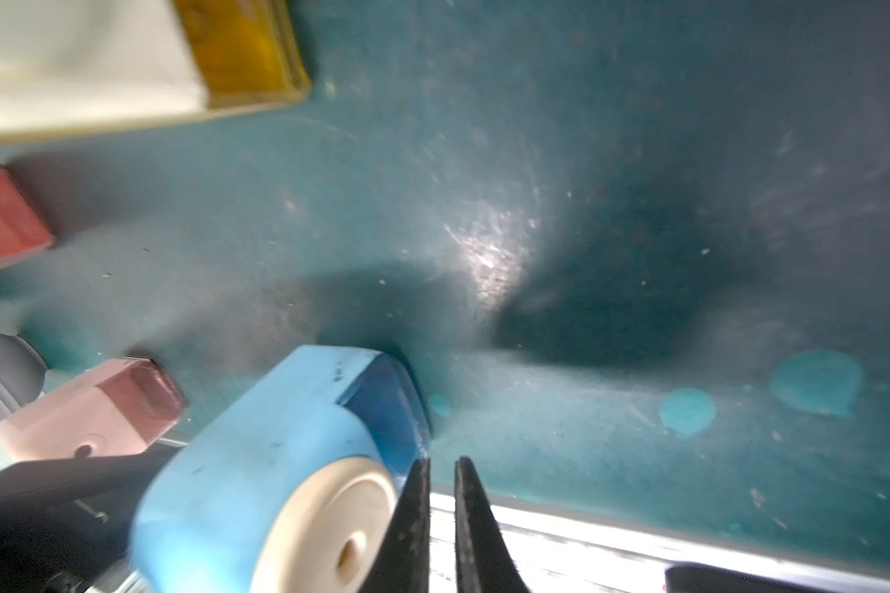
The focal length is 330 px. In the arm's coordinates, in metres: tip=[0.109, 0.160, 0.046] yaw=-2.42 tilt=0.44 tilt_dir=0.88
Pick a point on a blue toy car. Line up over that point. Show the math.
Blue toy car: pixel (387, 405)
Going straight down, the gripper lands at: (475, 385)
Gap right in the image ≈ -0.028 m
Gap up in the image ≈ -0.005 m
Image right, in the arm's axes = (cos(yaw), sin(yaw)) = (cos(-2.42), sin(-2.42)) = (-0.751, -0.661)
Image up, in the arm's axes = (-sin(yaw), cos(yaw)) = (0.661, -0.751)
Move = gap right * image right + gap up * image up = -0.028 * (-0.751, -0.661) + (-0.005) * (0.661, -0.751) = (0.018, 0.022) m
Goal = tip + move = (0.109, 0.160) + (0.018, 0.022) = (0.127, 0.182) m
Length of the move = sqrt(0.018^2 + 0.022^2) = 0.028 m
Lined up to begin with (within 0.02 m)? 0.028 >= 0.02, so no
